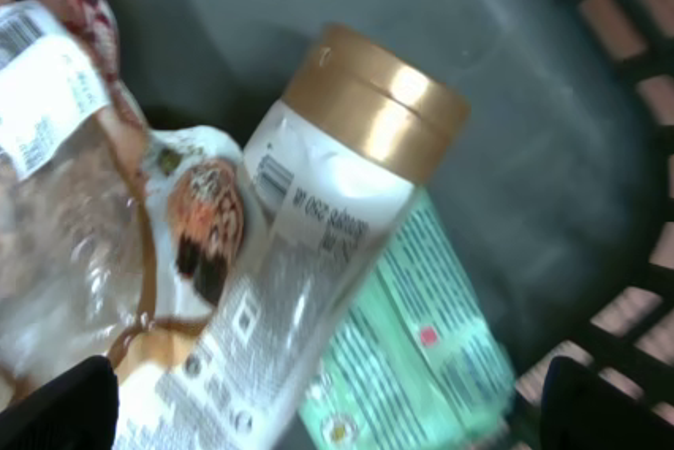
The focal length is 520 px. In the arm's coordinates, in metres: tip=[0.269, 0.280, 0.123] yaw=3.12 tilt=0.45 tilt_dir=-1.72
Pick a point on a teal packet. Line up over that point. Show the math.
Teal packet: at (408, 393)
Where the gripper would land: (306, 317)
Gap right in the picture ≈ 0.037 m
Gap up in the picture ≈ -0.032 m
Picture right, in the arm's axes = (cos(yaw), sin(yaw)) = (cos(3.12), sin(3.12)) = (-1.000, 0.022)
Picture up, in the arm's axes = (-sin(yaw), cos(yaw)) = (-0.022, -1.000)
Move = gap right · picture right + gap up · picture up = 0.037 · (-1.000, 0.022) + (-0.032) · (-0.022, -1.000) = (-0.036, 0.033) m
Goal = tip + move = (0.269, 0.280) + (-0.036, 0.033) = (0.233, 0.313) m
Distance to move = √((-0.036)² + 0.033²) = 0.049 m
Lined up before the move (within 0.02 m)? 0.049 ≥ 0.02, so no
